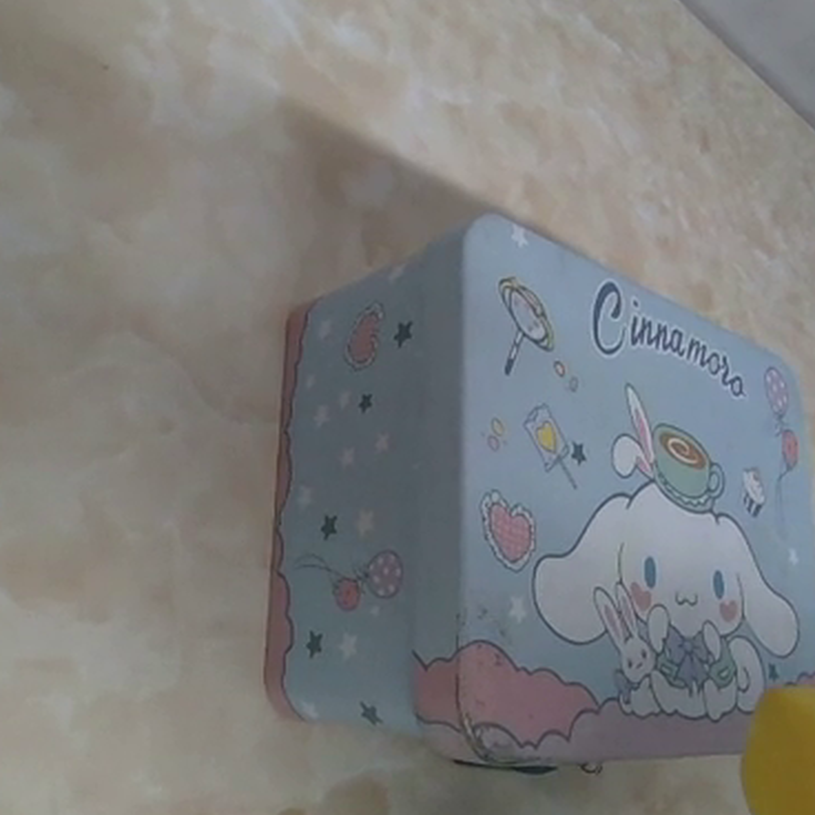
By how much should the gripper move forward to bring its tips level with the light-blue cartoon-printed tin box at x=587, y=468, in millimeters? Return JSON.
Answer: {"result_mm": 122}
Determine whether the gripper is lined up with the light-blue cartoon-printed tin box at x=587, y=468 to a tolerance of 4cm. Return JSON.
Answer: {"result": false}
